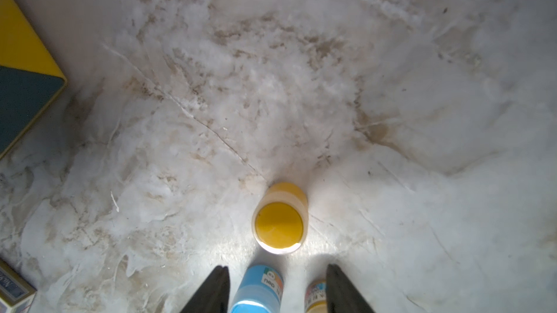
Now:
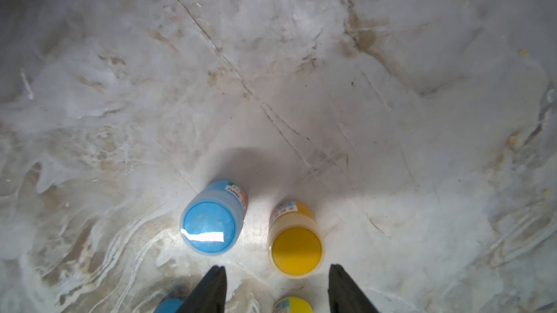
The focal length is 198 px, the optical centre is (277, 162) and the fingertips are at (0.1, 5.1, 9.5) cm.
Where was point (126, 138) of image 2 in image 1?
[182, 234]
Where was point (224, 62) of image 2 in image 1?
[250, 169]
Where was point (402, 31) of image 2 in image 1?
[415, 119]
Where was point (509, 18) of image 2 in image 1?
[545, 86]
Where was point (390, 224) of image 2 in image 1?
[431, 301]
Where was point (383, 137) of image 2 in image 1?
[410, 218]
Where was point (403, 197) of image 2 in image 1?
[441, 274]
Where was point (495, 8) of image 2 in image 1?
[524, 79]
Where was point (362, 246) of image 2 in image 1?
out of view
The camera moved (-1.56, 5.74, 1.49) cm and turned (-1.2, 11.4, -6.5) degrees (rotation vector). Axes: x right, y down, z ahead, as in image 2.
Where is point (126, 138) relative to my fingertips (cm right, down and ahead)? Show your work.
Same point in image 1: (182, 234)
Lens distortion: small, but non-square pixels can throw off triangulation
Estimated depth ≈ 13.3 cm
Right of the camera = (x − centre x) × depth / focal length = (126 − 277) × 13.3 / 198 = -10.1 cm
Down from the camera = (y − centre y) × depth / focal length = (138 − 162) × 13.3 / 198 = -1.6 cm
Offset = (right, down, depth) − fingertips = (-10.1, -1.6, 13.3) − (0.1, 5.1, 9.5) = (-10.2, -6.7, 3.8) cm
Would closing now pinch that exact spot? no
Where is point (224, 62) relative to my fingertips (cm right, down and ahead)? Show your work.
Same point in image 1: (250, 169)
Lens distortion: small, but non-square pixels can throw off triangulation
Estimated depth ≈ 12.6 cm
Right of the camera ≈ -3.4 cm
Down from the camera ≈ -5.9 cm
Offset = (right, down, depth) − fingertips = (-3.4, -5.9, 12.6) − (0.1, 5.1, 9.5) = (-3.5, -11.0, 3.1) cm
Would closing now pinch that exact spot? no
